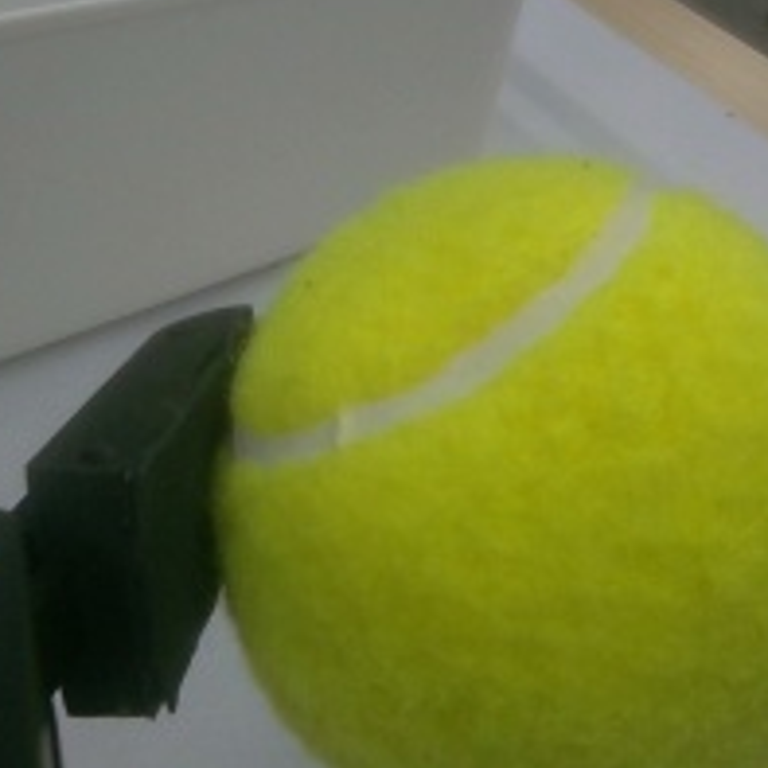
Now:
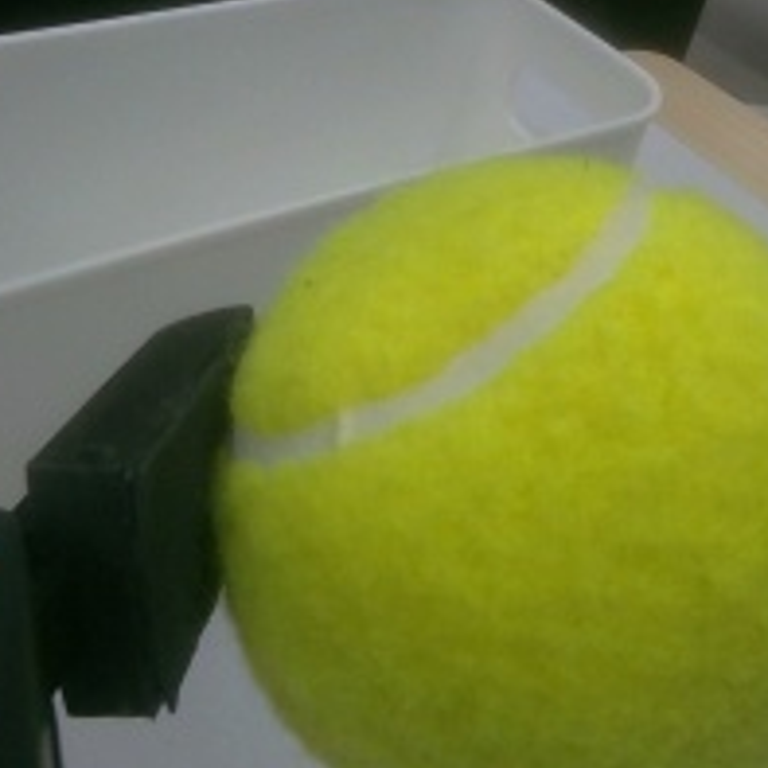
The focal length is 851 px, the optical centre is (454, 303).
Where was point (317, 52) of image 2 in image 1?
out of view
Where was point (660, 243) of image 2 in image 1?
on the gripper
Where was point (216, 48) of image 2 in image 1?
out of view
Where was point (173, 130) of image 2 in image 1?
out of view
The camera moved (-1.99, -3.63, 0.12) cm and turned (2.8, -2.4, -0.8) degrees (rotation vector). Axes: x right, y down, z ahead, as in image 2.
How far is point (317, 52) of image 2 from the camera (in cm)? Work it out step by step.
In image 1: out of view, so can't triangulate
Depth ≈ 26.0 cm
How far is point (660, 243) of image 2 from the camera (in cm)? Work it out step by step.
In image 1: it moves with the camera, so can't triangulate
Depth ≈ 6.2 cm
